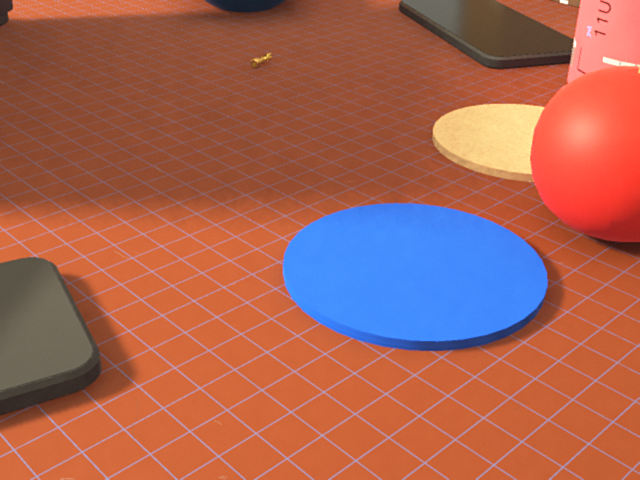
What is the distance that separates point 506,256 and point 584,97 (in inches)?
2.58

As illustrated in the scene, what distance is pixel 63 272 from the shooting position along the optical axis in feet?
0.996

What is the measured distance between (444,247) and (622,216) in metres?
0.066

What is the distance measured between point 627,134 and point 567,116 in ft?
0.079

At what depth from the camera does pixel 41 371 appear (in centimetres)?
24.1

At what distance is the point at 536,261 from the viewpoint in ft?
1.012

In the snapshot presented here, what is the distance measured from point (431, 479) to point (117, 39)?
437mm

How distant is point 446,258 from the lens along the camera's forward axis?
0.309 metres

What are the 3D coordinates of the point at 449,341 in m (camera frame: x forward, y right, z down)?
(0.265, 0.042, 0.033)

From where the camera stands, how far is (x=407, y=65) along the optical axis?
526mm

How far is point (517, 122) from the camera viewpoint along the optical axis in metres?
0.432

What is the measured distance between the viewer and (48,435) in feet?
0.753

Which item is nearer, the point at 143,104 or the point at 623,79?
the point at 623,79

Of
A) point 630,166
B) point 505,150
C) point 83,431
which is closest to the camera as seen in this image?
point 83,431

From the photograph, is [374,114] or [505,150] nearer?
[505,150]

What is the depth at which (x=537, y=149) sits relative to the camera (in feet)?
1.048

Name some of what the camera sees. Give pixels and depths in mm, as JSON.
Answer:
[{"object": "phone", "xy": [491, 32], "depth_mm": 567}]

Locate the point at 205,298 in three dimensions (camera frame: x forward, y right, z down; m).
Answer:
(0.290, -0.040, 0.021)
